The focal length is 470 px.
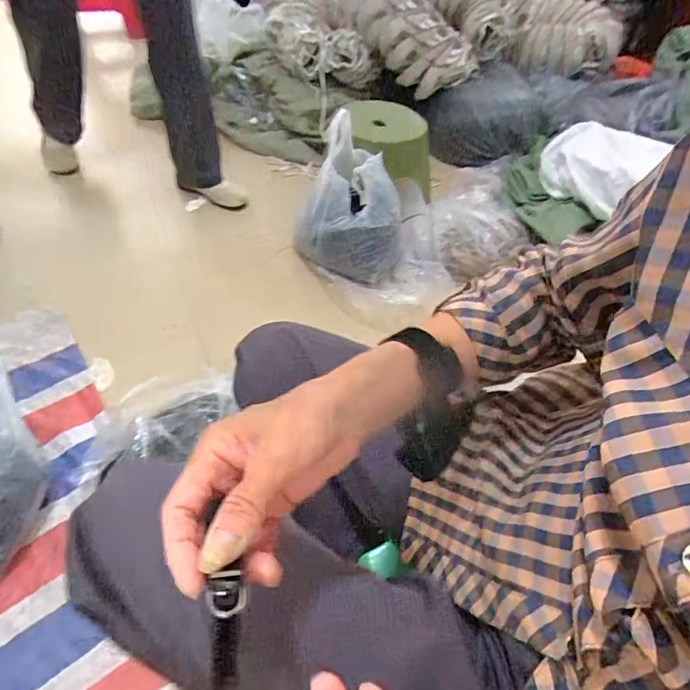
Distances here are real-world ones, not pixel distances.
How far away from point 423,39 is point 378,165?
53.7 cm

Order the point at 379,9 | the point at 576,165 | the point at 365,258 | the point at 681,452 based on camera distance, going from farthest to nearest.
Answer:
the point at 379,9
the point at 576,165
the point at 365,258
the point at 681,452

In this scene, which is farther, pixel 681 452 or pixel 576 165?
pixel 576 165

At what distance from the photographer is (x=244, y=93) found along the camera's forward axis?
5.076ft

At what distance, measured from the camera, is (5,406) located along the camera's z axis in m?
0.712

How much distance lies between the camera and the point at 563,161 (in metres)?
1.254

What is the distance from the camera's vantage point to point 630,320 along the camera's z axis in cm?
23.8

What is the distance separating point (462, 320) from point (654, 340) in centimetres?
12.8

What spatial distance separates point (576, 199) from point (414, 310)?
0.580m

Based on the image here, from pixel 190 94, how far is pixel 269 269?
498 millimetres

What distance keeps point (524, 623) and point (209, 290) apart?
1172mm

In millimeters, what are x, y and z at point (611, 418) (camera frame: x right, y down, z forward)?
(125, 35, 221)

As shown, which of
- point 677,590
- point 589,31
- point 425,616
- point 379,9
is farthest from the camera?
point 589,31

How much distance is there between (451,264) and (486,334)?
82.5 centimetres

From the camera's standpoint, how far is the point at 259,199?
1.397 meters

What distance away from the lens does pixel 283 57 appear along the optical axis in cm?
152.4

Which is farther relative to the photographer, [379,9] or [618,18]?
[618,18]

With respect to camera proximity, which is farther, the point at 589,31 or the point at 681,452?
the point at 589,31

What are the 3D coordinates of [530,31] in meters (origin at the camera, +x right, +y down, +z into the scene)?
(0.628, -1.062, 1.596)

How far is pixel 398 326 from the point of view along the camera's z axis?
1027mm

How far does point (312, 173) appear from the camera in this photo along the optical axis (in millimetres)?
1488

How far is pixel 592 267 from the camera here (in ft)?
0.944

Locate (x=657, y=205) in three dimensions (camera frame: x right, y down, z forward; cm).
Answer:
(14.7, -6.6, 22.1)
